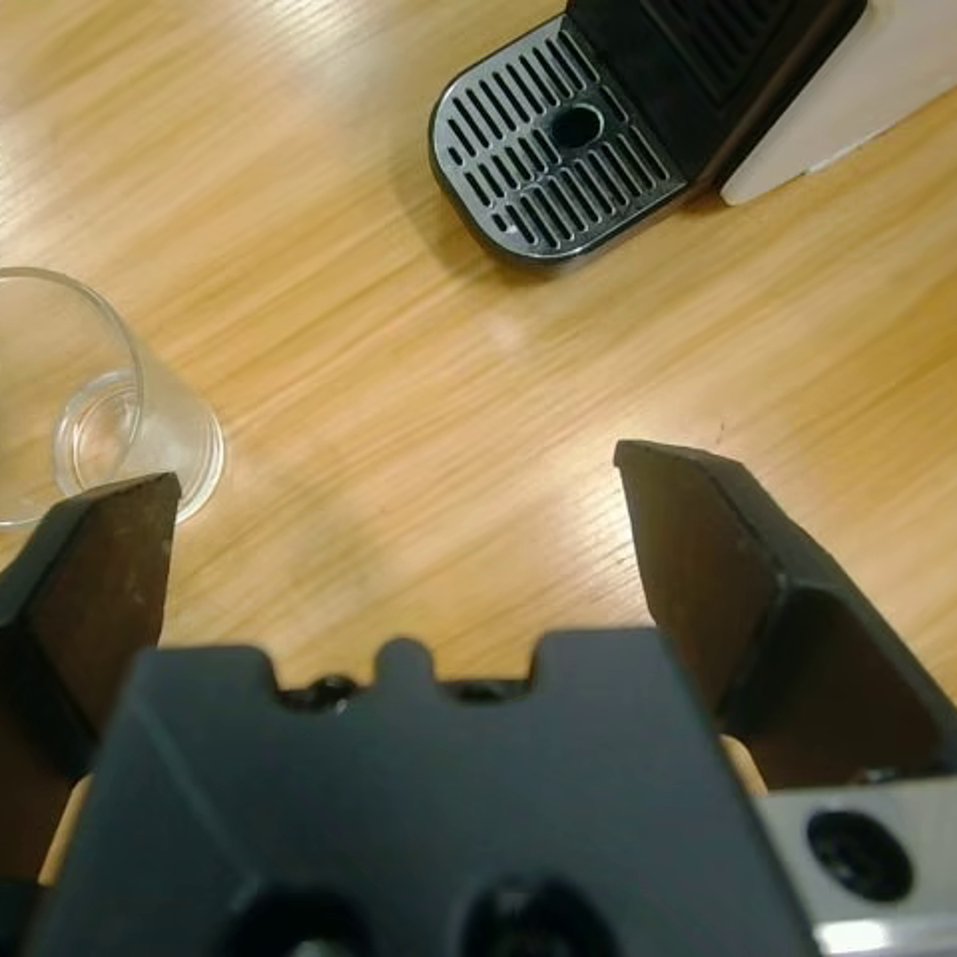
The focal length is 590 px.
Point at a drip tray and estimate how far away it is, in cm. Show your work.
Position in the image: (547, 158)
Opposite edges: (480, 63), (605, 241)
Apparent span = √((605 - 480)² + (241 - 63)²) = 218 px
Real span ≈ 8.3 cm
Distance from the camera = focal length × real span / apparent span = 590 × 8.3 / 218 = 22.5 cm
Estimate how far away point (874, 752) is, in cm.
6.6
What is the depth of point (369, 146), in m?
0.247
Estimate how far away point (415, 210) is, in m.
0.245
